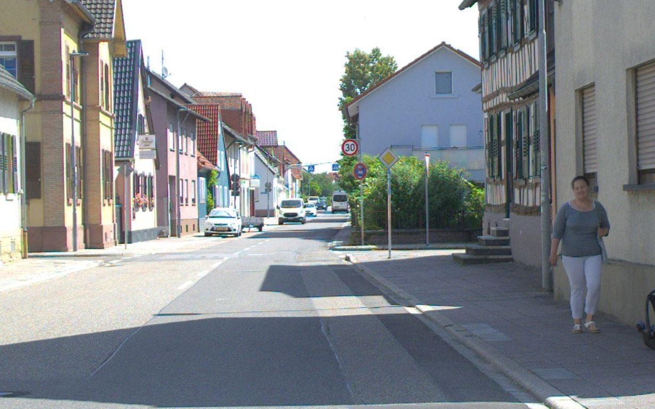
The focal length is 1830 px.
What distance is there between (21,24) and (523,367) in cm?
4580

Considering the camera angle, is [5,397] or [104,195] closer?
[5,397]

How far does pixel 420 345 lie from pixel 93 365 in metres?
3.66

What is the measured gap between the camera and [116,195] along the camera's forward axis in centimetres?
6598

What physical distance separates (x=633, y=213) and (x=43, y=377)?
7573 mm

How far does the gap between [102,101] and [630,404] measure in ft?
178

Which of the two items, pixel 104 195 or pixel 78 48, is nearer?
pixel 78 48

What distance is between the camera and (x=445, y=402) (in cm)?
1343

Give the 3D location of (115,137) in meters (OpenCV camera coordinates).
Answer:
(-7.63, -2.40, 66.01)

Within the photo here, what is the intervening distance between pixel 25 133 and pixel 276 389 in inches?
1346

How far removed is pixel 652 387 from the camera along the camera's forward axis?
13894 millimetres

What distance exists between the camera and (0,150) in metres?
43.3

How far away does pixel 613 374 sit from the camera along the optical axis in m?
14.9

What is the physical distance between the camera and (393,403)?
13474 millimetres

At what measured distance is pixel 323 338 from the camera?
1969 centimetres

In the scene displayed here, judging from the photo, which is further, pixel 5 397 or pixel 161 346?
pixel 161 346

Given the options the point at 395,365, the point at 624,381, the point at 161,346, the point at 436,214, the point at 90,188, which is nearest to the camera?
the point at 624,381

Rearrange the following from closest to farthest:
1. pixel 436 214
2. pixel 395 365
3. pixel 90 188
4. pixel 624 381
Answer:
pixel 624 381 < pixel 395 365 < pixel 90 188 < pixel 436 214

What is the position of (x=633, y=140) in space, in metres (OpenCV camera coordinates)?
(3.41, -0.70, 20.27)

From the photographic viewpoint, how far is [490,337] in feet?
63.2

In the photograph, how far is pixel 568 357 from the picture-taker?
1663 centimetres

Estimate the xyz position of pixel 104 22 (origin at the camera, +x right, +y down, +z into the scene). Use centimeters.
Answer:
(-801, -652, 6586)

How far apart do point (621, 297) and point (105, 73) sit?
46.7 meters
